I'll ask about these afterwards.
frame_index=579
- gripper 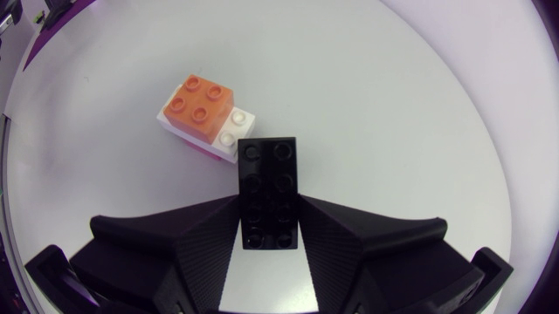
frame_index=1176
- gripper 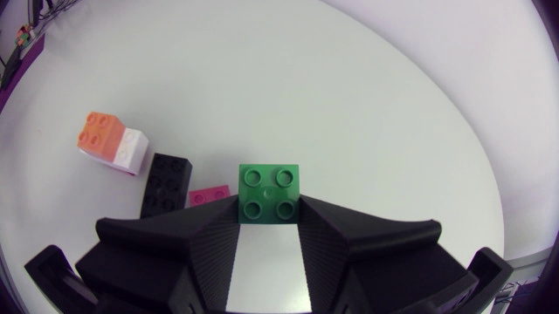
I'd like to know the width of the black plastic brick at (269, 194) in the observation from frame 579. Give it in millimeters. 29 mm
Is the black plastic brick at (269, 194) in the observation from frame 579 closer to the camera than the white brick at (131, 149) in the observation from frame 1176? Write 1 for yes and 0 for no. 1
